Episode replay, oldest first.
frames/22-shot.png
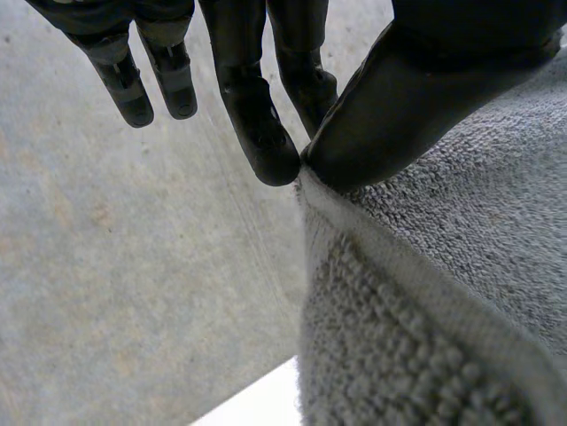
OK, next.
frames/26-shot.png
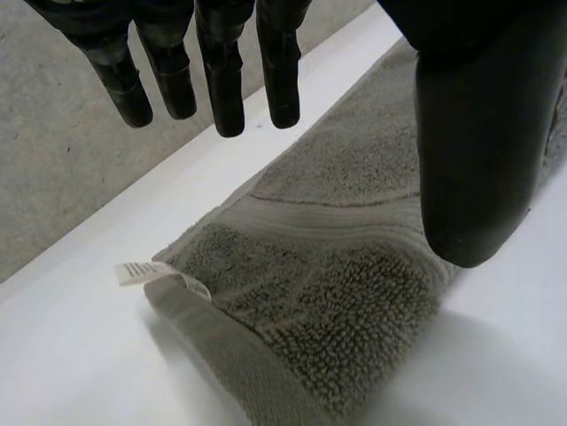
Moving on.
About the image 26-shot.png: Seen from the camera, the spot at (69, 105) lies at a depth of 0.530 m.
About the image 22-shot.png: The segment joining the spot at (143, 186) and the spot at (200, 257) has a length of 0.170 m.
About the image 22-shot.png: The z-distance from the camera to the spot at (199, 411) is 0.631 m.
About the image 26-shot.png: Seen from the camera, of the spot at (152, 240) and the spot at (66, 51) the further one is the spot at (66, 51).
